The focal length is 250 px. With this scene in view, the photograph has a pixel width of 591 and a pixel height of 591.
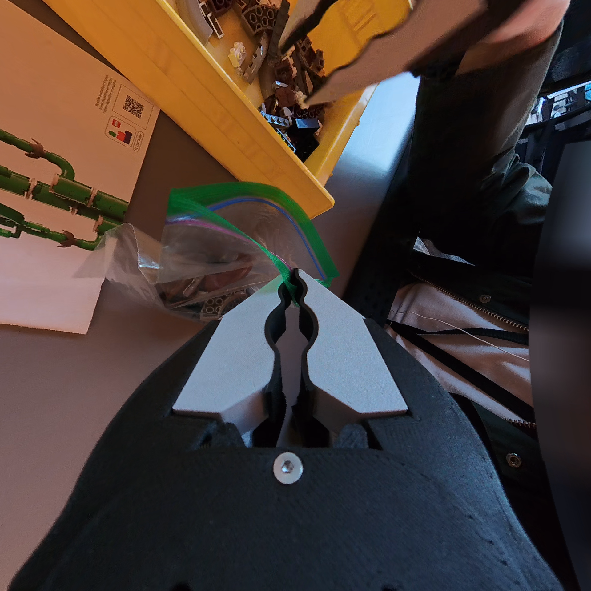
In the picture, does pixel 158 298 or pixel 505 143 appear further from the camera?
pixel 505 143

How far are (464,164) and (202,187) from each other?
0.321 metres

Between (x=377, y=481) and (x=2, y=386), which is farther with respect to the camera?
(x=2, y=386)

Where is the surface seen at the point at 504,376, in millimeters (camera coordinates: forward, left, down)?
(282, -238, 92)

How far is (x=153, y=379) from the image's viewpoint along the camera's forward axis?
73 millimetres

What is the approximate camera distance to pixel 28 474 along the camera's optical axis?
0.178 metres

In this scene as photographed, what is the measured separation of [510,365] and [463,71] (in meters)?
0.302

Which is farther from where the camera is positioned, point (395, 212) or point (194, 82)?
point (395, 212)

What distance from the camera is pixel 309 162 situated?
271mm

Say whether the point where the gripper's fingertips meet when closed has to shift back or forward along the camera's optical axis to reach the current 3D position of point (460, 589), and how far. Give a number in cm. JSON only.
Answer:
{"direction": "back", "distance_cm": 11.6}

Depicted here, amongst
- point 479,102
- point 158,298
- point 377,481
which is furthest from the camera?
point 479,102

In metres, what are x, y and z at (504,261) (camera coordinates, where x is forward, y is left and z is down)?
(0.353, -0.297, -0.048)

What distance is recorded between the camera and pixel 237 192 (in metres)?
0.130

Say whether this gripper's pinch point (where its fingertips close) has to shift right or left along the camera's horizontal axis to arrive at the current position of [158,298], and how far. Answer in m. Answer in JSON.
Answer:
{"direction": "left", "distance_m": 0.110}

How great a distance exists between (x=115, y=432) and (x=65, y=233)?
185 millimetres

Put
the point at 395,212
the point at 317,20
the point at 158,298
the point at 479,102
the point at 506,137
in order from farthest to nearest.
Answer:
the point at 395,212
the point at 506,137
the point at 479,102
the point at 158,298
the point at 317,20

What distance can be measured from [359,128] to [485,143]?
155 mm

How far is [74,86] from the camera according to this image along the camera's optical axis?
0.570 ft

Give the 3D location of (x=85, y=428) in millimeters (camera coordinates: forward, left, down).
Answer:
(195, 165, 104)

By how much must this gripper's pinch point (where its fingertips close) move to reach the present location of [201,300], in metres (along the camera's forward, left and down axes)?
(0.038, 0.071, 0.018)

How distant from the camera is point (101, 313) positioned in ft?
0.638

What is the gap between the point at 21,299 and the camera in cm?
16.7

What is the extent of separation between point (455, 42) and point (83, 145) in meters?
0.248

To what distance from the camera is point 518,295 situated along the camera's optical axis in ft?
1.026

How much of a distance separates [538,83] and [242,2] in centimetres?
27.9

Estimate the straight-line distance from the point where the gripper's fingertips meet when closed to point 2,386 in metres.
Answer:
0.210

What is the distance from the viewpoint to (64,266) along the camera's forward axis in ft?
0.585
